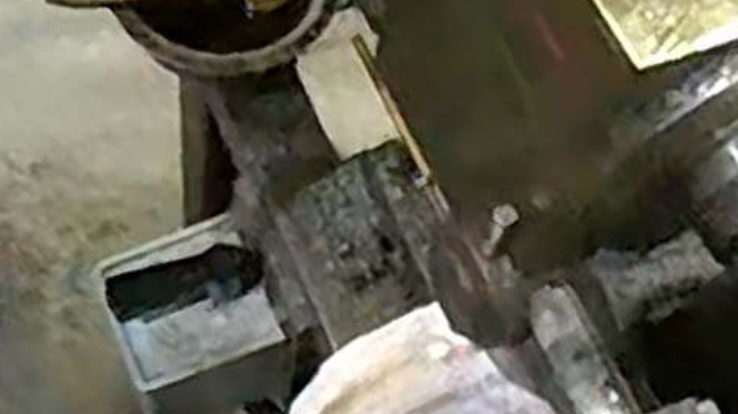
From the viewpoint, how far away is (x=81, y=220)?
1527 millimetres

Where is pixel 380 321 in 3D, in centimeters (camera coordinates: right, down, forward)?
(0.6, 6.3, 68.3)

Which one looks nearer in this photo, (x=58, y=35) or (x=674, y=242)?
(x=674, y=242)

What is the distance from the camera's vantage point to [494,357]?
0.633m

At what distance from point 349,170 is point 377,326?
101 millimetres

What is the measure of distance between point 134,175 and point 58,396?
319 millimetres

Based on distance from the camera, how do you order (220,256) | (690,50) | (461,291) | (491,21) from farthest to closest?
(220,256)
(491,21)
(461,291)
(690,50)

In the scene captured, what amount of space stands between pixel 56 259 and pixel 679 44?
120.4 centimetres

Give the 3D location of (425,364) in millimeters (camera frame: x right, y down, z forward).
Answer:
(29, 83, 647)

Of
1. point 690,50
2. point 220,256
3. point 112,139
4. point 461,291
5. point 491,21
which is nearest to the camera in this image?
point 690,50

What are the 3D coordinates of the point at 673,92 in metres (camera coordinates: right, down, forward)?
(0.103, -0.039, 0.426)

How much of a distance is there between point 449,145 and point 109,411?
845 mm

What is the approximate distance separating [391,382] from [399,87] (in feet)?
0.512

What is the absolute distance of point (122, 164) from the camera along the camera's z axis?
1.577 metres

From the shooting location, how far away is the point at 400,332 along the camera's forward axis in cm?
66.5

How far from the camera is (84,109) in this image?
1.579 metres

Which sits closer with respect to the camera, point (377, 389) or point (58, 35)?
point (377, 389)

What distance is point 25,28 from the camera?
5.355ft

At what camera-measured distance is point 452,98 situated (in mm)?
653

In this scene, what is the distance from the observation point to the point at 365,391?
0.662 meters

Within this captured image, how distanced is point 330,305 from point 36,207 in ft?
3.028

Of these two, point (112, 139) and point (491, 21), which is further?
point (112, 139)

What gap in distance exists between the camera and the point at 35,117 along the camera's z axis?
1.551 metres
